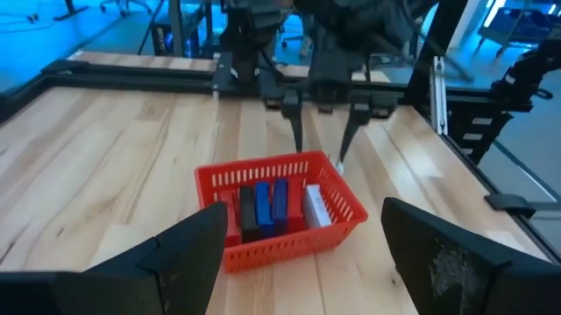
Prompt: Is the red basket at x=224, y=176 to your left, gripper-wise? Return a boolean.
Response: true

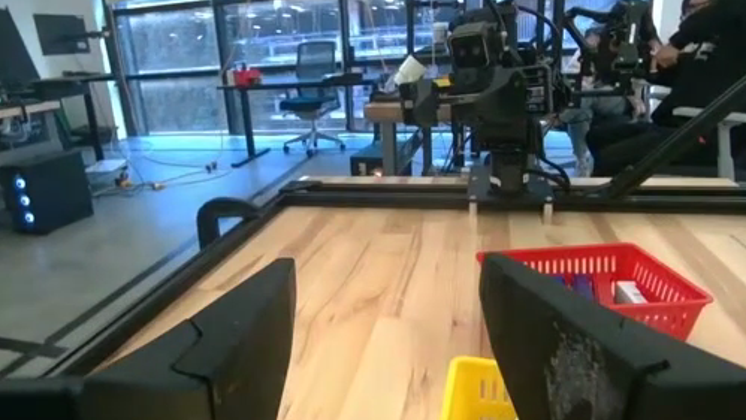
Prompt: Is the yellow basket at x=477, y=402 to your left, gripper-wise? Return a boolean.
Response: false

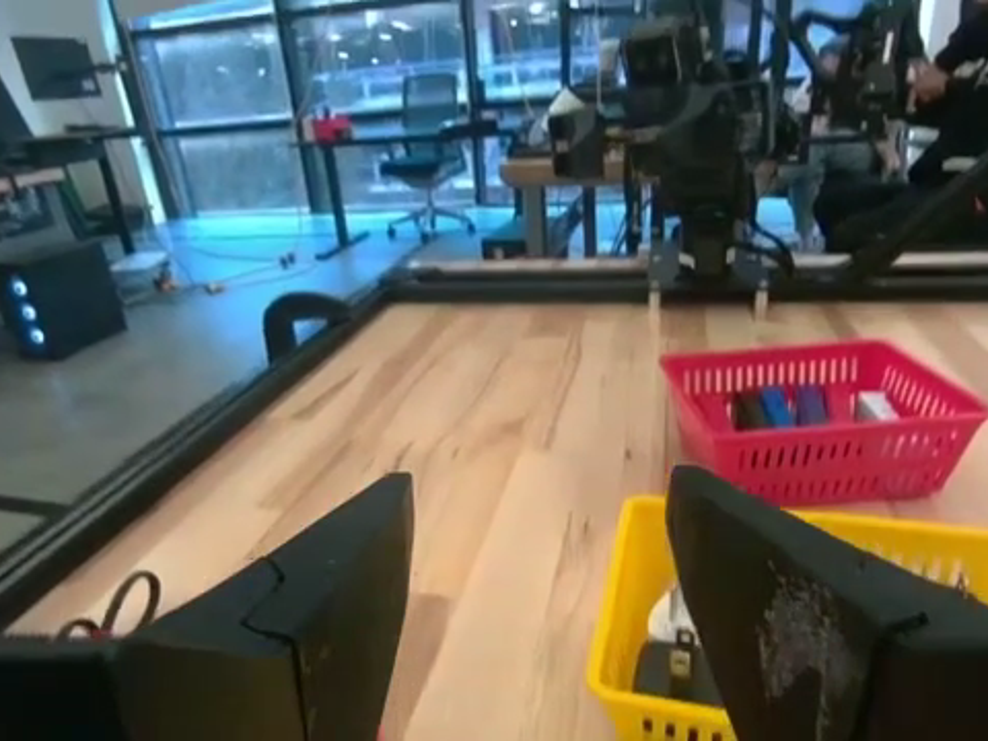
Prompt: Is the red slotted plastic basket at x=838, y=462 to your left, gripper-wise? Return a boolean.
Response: false

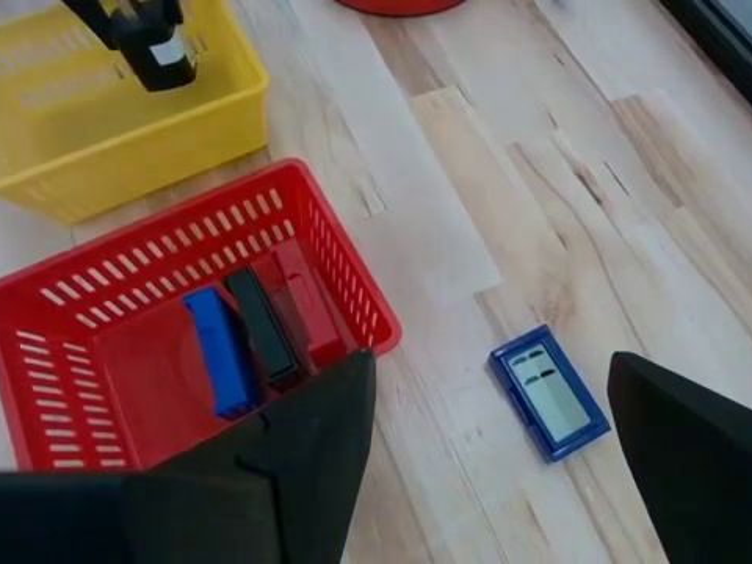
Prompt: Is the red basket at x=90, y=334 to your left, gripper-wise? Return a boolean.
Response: true

